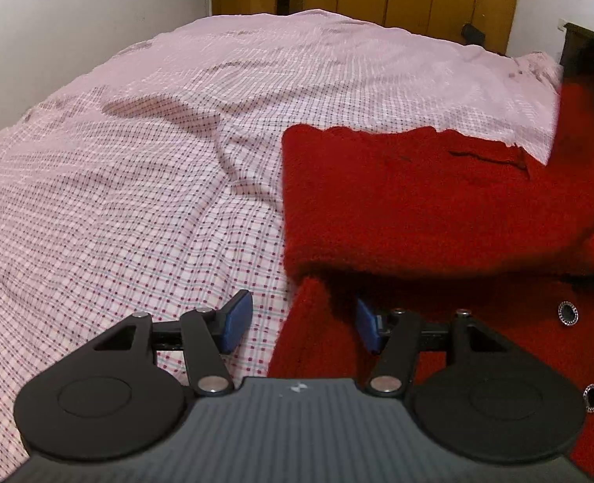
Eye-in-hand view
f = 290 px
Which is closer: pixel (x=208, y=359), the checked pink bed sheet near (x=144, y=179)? Pixel (x=208, y=359) is closer.
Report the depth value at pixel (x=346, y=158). The depth is 0.210 meters.
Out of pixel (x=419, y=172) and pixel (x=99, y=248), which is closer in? Pixel (x=99, y=248) is closer to the camera.
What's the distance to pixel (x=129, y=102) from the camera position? It's about 0.304 meters away.
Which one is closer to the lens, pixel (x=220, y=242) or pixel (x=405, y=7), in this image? Pixel (x=220, y=242) is closest.
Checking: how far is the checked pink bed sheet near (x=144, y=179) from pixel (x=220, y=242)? Around 0.114 meters, point to point.
